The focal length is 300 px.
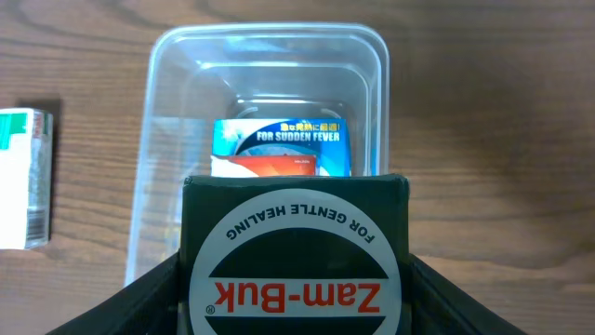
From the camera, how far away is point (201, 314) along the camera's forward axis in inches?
3.03

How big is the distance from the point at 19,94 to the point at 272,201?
1.152 ft

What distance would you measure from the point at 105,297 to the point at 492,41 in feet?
1.291

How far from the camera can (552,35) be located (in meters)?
0.238

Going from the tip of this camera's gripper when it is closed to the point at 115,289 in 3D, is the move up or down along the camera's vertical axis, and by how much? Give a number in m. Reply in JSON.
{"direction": "down", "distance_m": 0.074}

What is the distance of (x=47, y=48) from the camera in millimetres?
296

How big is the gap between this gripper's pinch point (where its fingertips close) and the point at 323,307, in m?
0.019

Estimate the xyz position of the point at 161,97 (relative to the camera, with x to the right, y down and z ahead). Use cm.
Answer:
(-7.6, -3.9, 17.1)

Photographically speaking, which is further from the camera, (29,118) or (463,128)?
(29,118)

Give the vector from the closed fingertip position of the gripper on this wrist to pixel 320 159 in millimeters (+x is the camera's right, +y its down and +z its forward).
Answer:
(19, -40, 127)

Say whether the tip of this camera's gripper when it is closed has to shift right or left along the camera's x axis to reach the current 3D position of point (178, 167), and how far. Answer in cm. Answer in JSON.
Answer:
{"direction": "left", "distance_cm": 7.3}

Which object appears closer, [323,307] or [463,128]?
[323,307]

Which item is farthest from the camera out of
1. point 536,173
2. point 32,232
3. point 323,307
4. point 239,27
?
point 32,232

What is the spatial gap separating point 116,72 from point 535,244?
385 millimetres

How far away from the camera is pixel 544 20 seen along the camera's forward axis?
24.0cm

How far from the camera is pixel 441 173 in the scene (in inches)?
9.38

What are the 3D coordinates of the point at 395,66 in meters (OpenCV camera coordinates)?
(0.084, -0.083, 0.251)

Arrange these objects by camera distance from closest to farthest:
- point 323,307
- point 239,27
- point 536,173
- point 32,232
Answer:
1. point 323,307
2. point 239,27
3. point 536,173
4. point 32,232

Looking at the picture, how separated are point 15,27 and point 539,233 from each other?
0.511 metres

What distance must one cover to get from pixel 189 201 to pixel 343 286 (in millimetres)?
47

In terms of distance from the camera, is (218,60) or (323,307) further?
(218,60)

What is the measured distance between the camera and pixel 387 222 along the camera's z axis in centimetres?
8.1

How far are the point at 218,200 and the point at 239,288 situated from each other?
24mm

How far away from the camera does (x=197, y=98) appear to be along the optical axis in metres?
0.198

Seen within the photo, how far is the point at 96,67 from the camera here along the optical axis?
287mm

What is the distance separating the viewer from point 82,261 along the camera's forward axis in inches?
10.60

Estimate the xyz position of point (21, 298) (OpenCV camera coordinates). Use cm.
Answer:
(-24.9, 12.0, 27.3)
